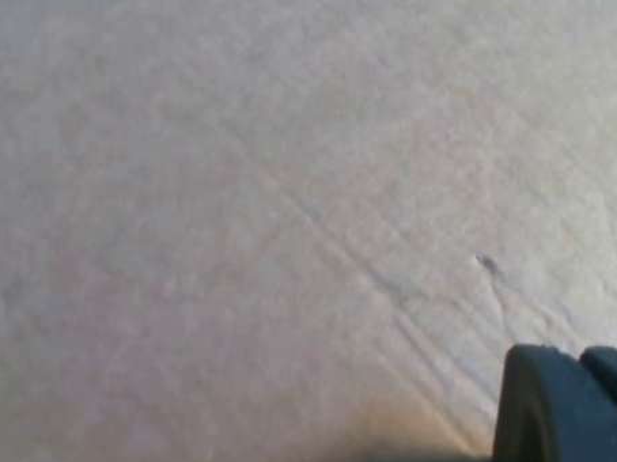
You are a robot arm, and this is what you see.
Which is nearer to us in this shot, the point at (56, 450) or the bench at (162, 175)?
=> point at (56, 450)
Can you tell how far the point at (613, 309) is from the camera in inches? Digits only.
=> 4.6
Calculate the distance from the point at (56, 450) to the bench at (162, 175). (Unit: inches) Digits only.
=> 1.5
How far away does the point at (533, 23) sit from the point where this was shot in inches? Digits only.
=> 5.9
What is the true 3D distance from the point at (533, 23) to the point at (128, 356) in inches? Digits only.
=> 3.9
